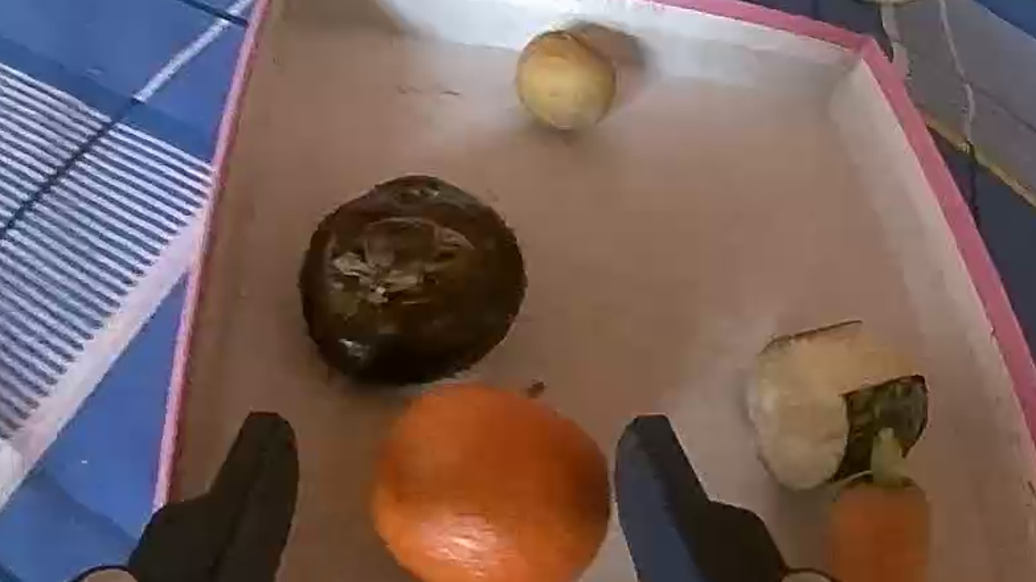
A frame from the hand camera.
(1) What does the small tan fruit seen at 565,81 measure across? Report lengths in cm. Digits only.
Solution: 2.6
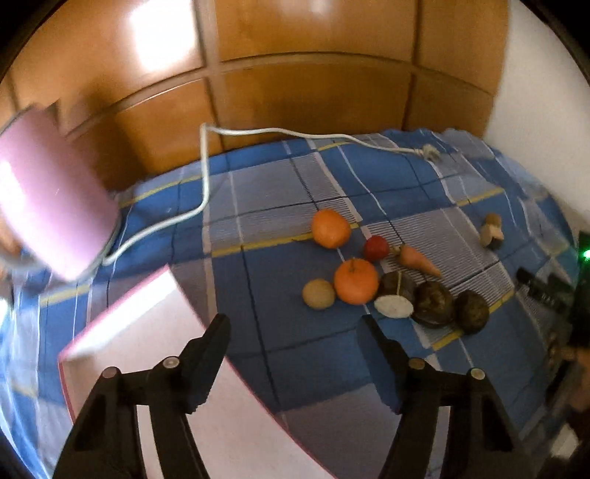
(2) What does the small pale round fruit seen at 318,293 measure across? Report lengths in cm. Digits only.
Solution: 2.7
